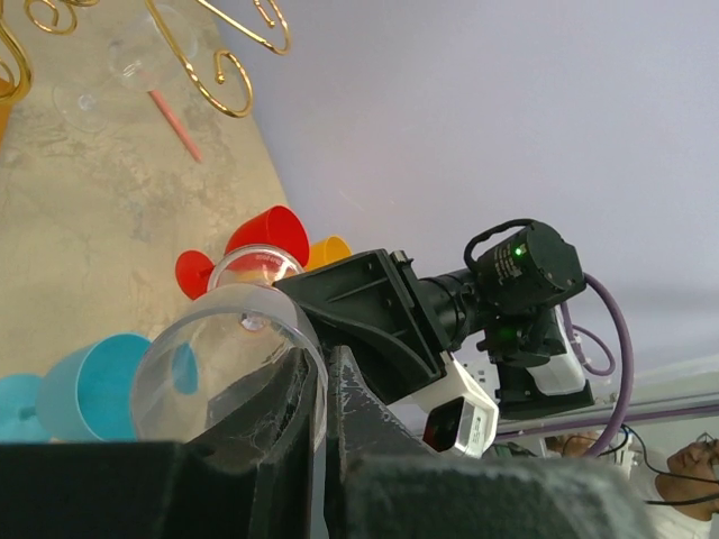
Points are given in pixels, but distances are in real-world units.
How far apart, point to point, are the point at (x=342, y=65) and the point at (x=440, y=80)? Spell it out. Eighteen centimetres.
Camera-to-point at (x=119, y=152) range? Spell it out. Sixty-two centimetres.
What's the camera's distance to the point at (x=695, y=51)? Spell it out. Sixty-eight centimetres.
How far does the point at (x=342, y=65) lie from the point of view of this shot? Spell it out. Eighty-five centimetres.
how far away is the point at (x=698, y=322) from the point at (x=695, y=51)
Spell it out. Forty-two centimetres.
